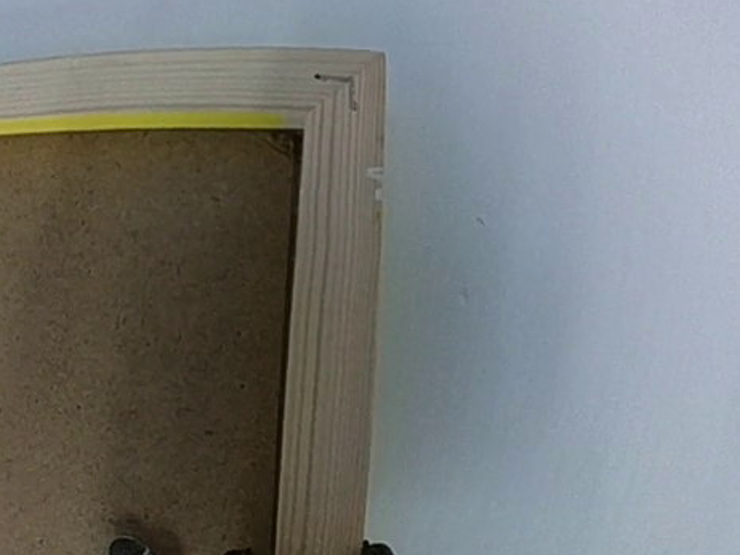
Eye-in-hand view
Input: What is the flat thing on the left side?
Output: It looks like the back of a picture frame with a brown backing panel.
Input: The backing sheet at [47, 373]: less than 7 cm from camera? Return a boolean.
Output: false
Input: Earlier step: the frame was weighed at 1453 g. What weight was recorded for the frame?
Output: The recorded weight was 1453 g.
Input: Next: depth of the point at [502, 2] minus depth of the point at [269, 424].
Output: about 3.2 cm
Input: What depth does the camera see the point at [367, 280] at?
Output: about 9.7 cm
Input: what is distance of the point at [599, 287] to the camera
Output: about 11.9 cm
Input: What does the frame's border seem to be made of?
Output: Light, grained wood
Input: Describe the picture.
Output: A corner of a pale wooden frame with a brown panel inside and a yellow strip along its inner top edge lies against a plain pale bluish surface.
